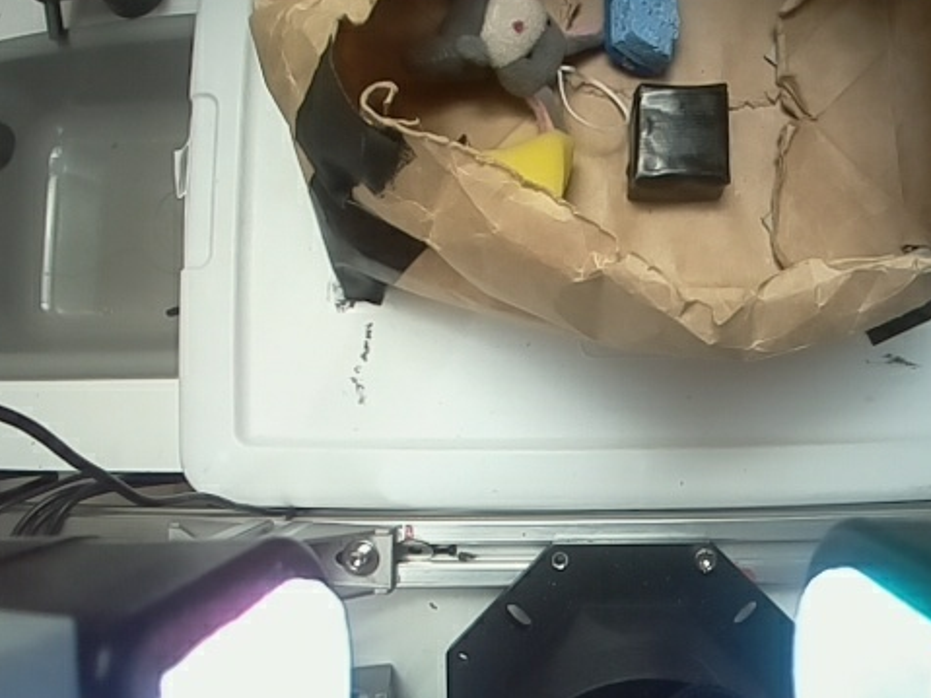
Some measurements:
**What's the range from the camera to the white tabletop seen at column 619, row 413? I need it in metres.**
I'd estimate 0.285 m.

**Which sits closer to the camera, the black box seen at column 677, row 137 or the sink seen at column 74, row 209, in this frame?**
The black box is closer.

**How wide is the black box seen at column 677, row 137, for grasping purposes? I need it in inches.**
My estimate is 1.6 in.

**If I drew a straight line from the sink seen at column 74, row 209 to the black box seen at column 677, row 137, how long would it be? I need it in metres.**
I get 0.353 m.

